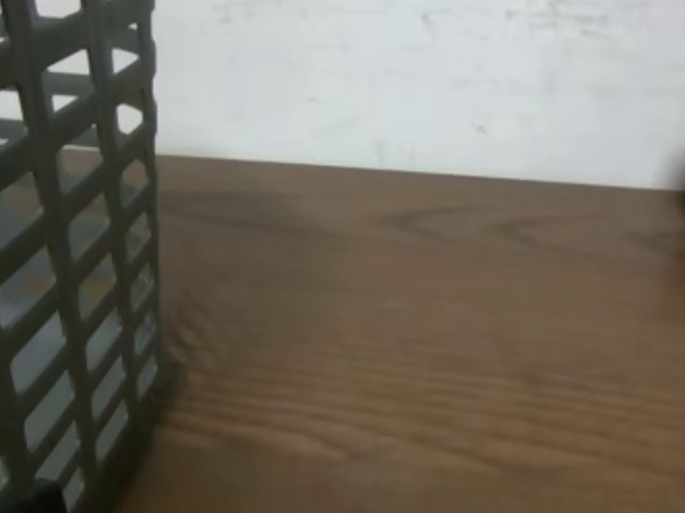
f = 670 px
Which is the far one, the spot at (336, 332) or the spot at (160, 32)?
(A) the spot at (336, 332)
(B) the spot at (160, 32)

(B)

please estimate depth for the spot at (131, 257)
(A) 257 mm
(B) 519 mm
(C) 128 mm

(A)

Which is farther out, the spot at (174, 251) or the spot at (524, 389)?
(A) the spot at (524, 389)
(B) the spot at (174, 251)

(B)

